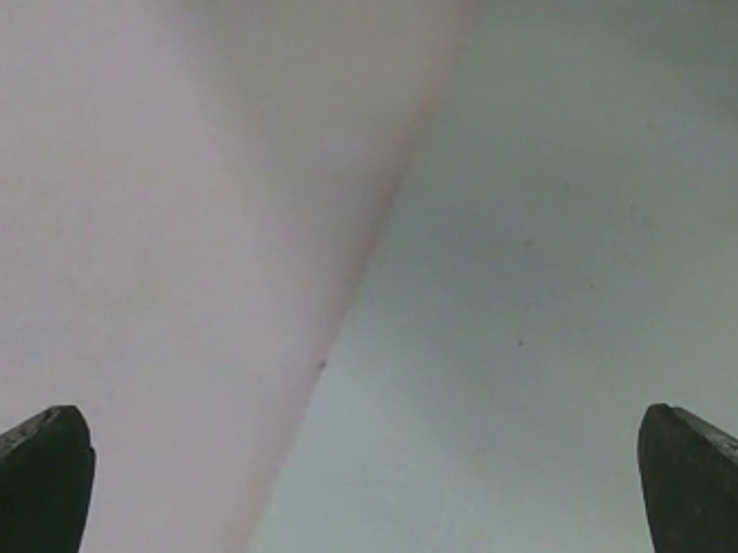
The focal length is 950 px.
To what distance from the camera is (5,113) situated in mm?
648

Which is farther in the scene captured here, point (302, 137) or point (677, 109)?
point (302, 137)

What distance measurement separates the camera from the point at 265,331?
2.607 feet

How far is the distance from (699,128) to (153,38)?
377 millimetres

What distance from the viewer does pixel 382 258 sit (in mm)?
796

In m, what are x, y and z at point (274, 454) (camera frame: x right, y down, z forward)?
(-0.084, 0.159, 0.836)

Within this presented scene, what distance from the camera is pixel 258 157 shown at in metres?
0.745

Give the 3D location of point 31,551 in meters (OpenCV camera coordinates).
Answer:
(-0.044, 0.036, 0.123)

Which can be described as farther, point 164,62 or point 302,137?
point 302,137

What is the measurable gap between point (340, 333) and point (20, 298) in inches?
10.38

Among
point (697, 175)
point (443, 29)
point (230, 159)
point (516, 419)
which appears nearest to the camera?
point (697, 175)

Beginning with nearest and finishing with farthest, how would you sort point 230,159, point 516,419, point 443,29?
point 516,419 → point 230,159 → point 443,29

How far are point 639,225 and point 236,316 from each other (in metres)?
0.344

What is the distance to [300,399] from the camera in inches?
32.71

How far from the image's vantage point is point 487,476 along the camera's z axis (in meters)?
0.626

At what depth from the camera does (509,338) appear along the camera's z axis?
645 millimetres

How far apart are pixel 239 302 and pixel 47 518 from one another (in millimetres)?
649

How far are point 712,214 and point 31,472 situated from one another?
1.587 feet

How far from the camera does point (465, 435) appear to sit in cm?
65.6

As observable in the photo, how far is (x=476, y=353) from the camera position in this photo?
67.0cm

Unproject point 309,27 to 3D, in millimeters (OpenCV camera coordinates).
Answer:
(-45, -190, 732)

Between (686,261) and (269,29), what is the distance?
356 millimetres
